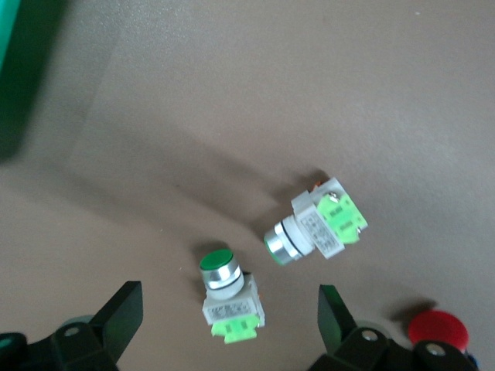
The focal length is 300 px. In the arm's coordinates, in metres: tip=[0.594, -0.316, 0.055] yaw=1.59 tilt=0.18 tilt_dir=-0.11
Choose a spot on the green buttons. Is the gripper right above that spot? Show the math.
Green buttons: at (228, 297)
Spot straight below the gripper: (236, 257)
Error right in the image ≈ -0.006 m
Error up in the image ≈ -0.027 m
Image right, in the arm's axes = (cos(yaw), sin(yaw)) = (cos(1.59), sin(1.59)) = (-0.019, 1.000)
Image up, in the arm's axes = (-sin(yaw), cos(yaw)) = (-1.000, -0.019)
Move = error right * image right + error up * image up = -0.006 * (-0.019, 1.000) + (-0.027) * (-1.000, -0.019) = (0.027, -0.005) m
Goal = tip + move = (0.594, -0.316) + (0.027, -0.005) = (0.621, -0.321) m
Length of the move = sqrt(0.027^2 + (-0.005)^2) = 0.027 m
Lined up (within 0.02 m)? 0.027 >= 0.02, so no
